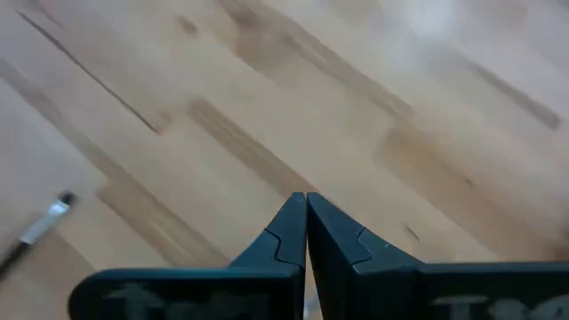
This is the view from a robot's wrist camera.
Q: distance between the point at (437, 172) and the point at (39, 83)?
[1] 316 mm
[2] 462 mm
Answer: [1] 316 mm
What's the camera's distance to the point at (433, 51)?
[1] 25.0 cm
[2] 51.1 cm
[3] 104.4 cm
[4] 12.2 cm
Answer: [1] 25.0 cm
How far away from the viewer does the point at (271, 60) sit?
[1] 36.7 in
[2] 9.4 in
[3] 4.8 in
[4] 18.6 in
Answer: [2] 9.4 in
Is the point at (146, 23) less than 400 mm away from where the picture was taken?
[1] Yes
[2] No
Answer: [1] Yes
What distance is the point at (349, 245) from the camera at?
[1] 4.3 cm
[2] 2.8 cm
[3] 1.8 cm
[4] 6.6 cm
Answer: [4] 6.6 cm
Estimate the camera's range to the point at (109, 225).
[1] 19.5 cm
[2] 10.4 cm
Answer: [1] 19.5 cm
